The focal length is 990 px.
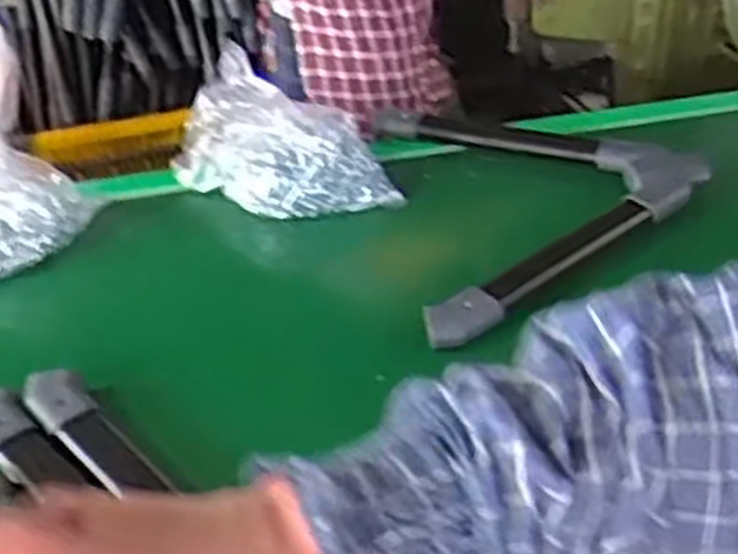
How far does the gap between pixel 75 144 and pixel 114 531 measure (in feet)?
5.636

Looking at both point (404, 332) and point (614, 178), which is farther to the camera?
point (404, 332)

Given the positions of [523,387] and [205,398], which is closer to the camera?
[523,387]

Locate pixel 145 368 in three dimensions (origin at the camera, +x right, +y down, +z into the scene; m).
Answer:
(-0.281, 0.116, 1.272)

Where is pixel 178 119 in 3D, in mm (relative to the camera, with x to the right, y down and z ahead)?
(-361, -300, 1922)

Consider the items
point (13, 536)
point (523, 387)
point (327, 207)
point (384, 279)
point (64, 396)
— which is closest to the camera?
point (13, 536)

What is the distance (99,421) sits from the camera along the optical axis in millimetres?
921

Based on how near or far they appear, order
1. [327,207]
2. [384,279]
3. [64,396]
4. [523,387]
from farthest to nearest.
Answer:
[384,279] → [327,207] → [64,396] → [523,387]

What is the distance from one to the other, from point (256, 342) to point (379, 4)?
0.532 m

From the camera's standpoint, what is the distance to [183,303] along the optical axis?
49.18 inches

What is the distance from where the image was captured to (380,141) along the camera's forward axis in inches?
52.39

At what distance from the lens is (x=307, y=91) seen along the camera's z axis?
1.536 meters

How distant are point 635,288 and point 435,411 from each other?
0.093m

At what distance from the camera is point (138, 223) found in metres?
1.231

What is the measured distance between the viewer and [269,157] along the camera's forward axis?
3.872 ft

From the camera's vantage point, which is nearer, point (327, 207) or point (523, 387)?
point (523, 387)

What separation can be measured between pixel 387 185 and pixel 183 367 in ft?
1.154

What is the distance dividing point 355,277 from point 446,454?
985 mm

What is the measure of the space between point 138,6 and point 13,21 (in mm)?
309

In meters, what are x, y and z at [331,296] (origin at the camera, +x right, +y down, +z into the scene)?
(-0.050, 0.027, 1.320)

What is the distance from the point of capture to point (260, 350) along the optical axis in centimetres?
130.7

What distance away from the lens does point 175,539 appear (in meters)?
0.292

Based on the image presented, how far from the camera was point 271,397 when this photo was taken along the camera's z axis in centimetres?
133.1
